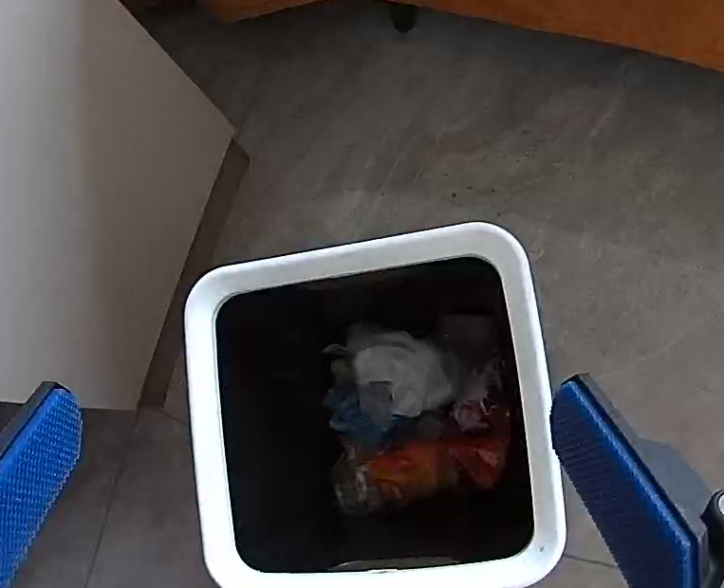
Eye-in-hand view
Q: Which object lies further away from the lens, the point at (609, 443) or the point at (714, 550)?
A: point at (609, 443)
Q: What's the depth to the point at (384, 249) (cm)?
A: 33.8
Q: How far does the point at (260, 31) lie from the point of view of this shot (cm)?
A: 74.3
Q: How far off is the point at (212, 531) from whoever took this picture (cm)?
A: 32.5
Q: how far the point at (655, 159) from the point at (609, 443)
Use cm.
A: 60.9
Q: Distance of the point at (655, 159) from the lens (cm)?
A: 59.6
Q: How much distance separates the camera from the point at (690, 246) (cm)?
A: 57.1
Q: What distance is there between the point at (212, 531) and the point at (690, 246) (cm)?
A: 54.8
